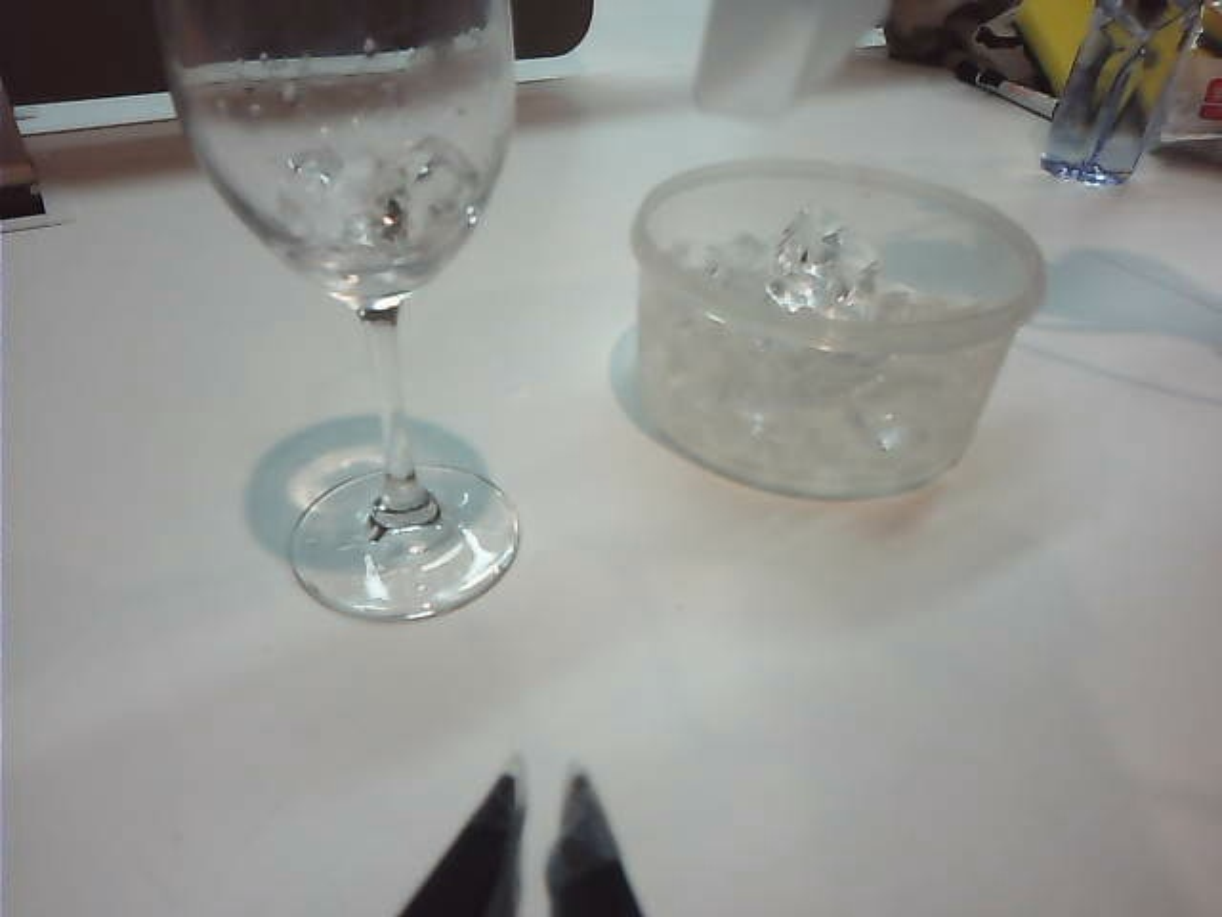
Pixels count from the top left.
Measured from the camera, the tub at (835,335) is 11.0 in away.
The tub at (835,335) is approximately 5.5 in in width.
